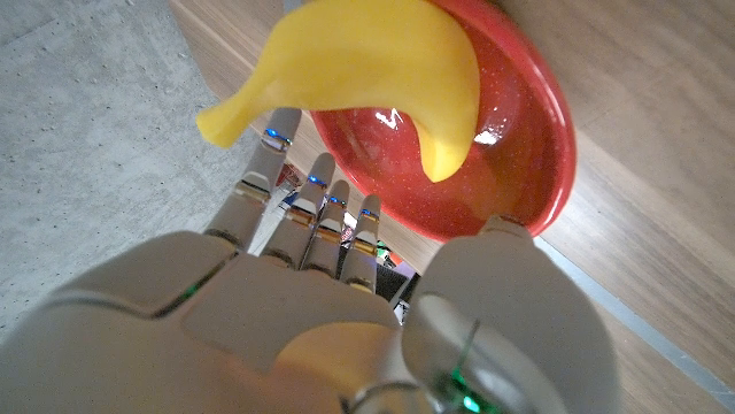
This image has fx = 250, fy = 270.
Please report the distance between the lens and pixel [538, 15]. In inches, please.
4.4 in.
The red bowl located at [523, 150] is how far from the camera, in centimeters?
13.6 cm.
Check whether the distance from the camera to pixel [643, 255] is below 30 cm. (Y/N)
Y.
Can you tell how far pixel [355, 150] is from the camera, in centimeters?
21.2 cm.
